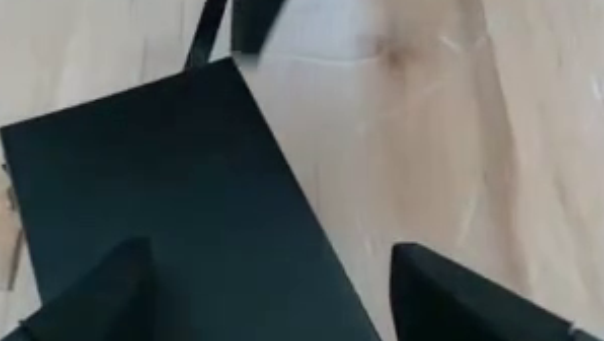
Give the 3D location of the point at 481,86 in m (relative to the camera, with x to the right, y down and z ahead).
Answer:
(0.048, -0.023, 0.184)

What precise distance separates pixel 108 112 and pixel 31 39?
7.1cm

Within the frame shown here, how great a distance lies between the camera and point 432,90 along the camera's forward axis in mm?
182

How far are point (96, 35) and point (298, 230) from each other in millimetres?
102

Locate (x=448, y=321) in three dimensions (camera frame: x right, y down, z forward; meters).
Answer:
(0.019, 0.020, 0.088)

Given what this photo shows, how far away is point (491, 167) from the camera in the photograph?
171mm

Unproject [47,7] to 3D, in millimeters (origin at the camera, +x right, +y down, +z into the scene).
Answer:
(-75, -48, 185)

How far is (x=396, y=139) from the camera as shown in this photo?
0.172 m

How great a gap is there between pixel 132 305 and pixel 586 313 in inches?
4.36

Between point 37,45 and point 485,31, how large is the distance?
128 mm

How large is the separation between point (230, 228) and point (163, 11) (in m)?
0.100

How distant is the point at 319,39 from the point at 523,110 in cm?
5.8

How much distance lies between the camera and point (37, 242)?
0.107m

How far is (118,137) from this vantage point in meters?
0.121

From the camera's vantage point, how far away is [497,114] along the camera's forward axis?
18.0 centimetres

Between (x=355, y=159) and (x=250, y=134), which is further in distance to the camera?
(x=355, y=159)

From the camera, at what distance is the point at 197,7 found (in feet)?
0.625

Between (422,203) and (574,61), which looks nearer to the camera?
(422,203)

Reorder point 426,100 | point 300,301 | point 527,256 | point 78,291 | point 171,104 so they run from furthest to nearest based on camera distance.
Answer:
point 426,100 → point 527,256 → point 171,104 → point 300,301 → point 78,291

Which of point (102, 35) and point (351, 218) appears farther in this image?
point (102, 35)

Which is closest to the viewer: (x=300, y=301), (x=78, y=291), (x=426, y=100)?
(x=78, y=291)

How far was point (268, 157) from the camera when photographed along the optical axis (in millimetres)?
120

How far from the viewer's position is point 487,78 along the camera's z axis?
7.31 inches
